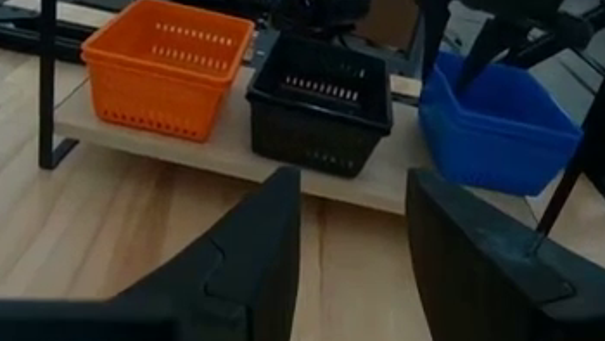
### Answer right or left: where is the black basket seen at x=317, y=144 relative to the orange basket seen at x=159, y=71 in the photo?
right

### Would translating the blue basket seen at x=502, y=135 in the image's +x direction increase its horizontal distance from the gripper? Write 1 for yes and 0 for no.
1

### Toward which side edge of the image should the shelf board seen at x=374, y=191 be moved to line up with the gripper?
left

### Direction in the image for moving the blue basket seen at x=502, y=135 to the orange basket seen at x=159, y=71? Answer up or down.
up

